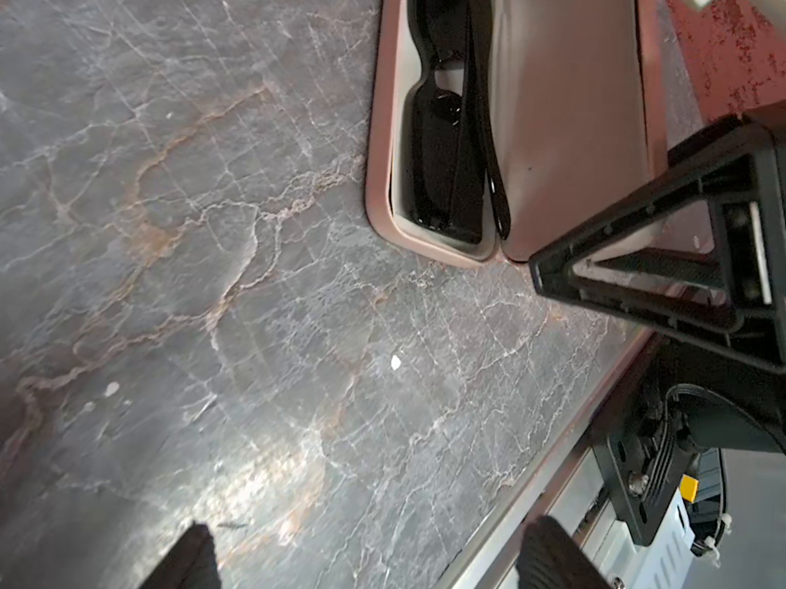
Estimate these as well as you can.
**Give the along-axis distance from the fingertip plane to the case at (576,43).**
188 mm

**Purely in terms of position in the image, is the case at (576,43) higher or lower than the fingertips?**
higher

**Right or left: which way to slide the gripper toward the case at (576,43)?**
right

